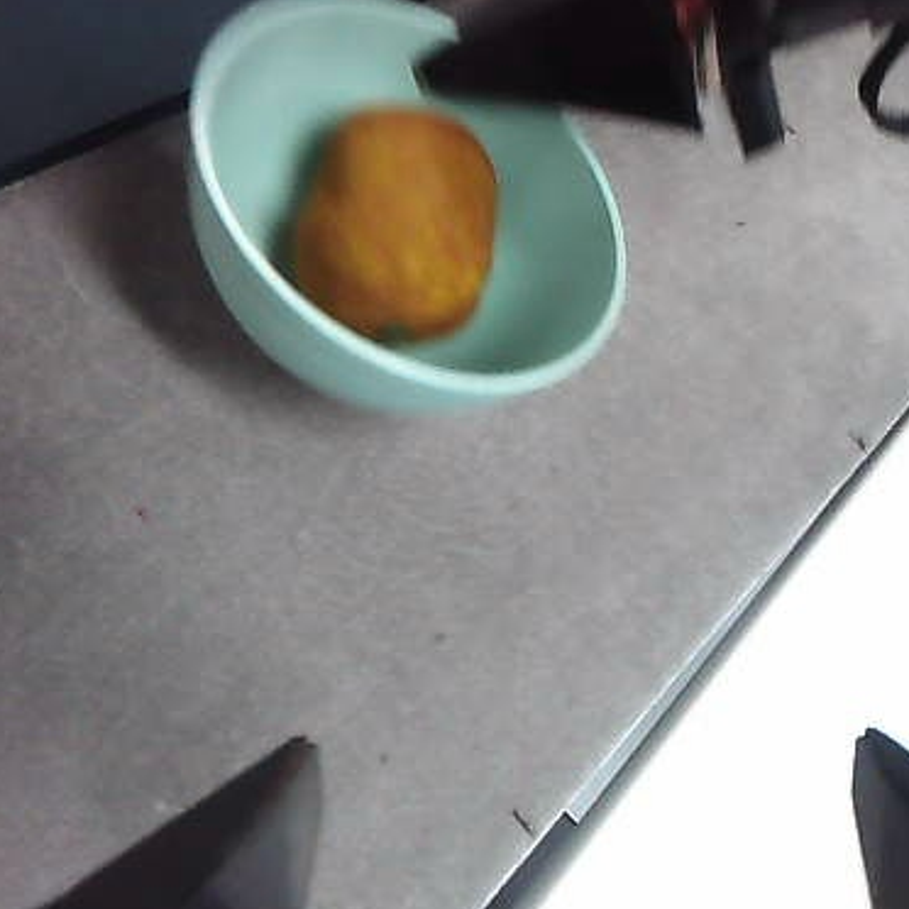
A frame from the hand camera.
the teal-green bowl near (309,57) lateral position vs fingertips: left by 8.4 centimetres
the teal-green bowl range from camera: 32.7 centimetres
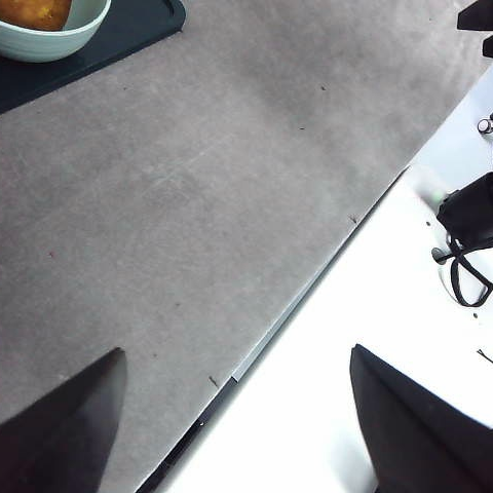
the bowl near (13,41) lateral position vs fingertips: left by 15.3 centimetres
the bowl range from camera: 31.4 centimetres
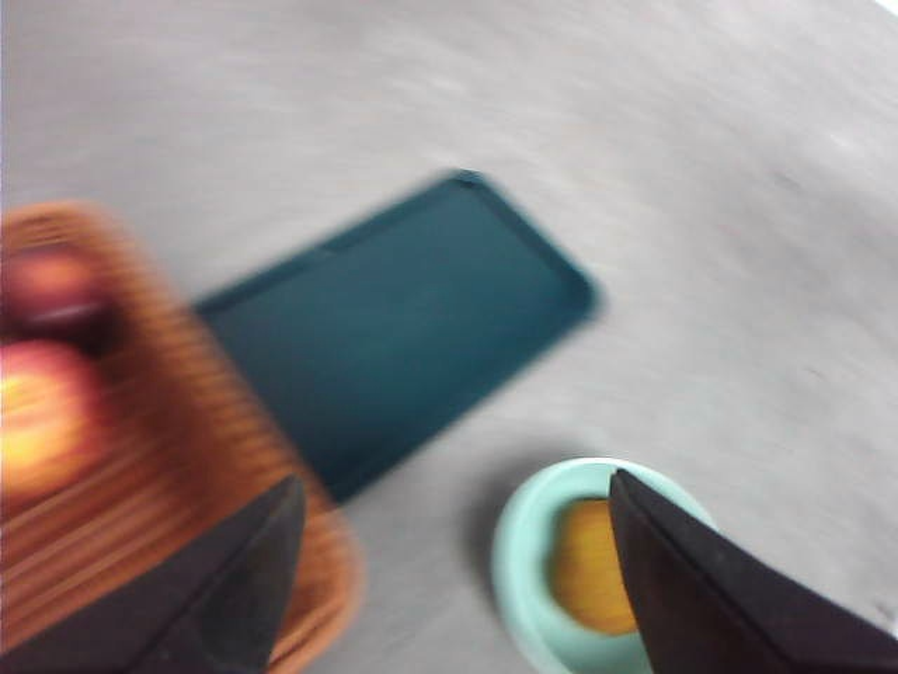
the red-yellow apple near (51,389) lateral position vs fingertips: left by 19.4 centimetres
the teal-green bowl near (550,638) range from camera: 35.1 centimetres
